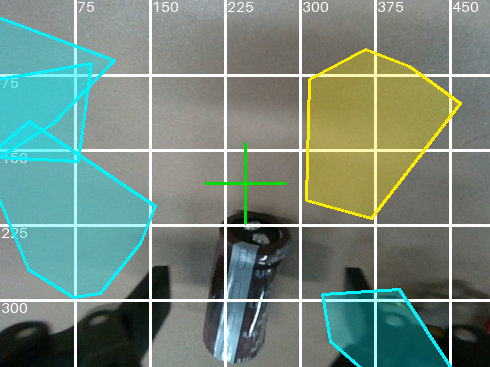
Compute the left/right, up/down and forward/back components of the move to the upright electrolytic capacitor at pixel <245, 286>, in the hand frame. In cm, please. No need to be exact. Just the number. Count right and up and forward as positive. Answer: (0, 1, -3)
